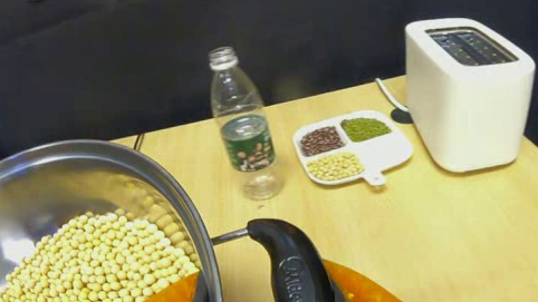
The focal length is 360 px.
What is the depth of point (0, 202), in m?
0.213
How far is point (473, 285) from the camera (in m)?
0.264
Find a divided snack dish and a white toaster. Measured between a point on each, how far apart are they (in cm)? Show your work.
Divided snack dish: pixel (384, 149), depth ≈ 47.6 cm
White toaster: pixel (469, 69), depth ≈ 34.4 cm
Difference in the image plane ≈ 12.7 cm
Depth difference = 47.6 − 34.4 = 13.2 cm
Distance = √(difference in the image plane² + depth difference²) = √(12.7² + 13.2²) = 18.3 cm
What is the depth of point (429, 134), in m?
0.449
